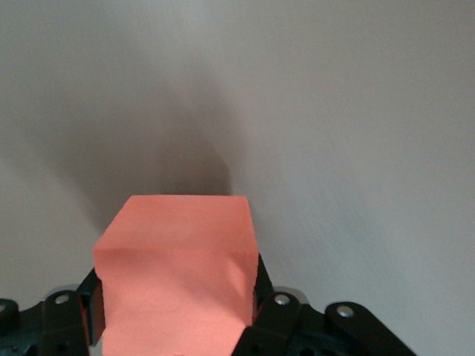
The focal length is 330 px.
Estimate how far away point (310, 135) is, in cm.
18.8
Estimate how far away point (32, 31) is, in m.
0.178
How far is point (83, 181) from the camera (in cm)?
19.7
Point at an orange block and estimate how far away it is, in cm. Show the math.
Pixel: (176, 256)
Opposite edges: (98, 275), (255, 275)
Apparent size = 255 − 98 = 157 px
Actual size ≈ 6.0 cm
Distance = focal length × actual size ÷ apparent size = 330 × 6.0 ÷ 157 = 12.6 cm
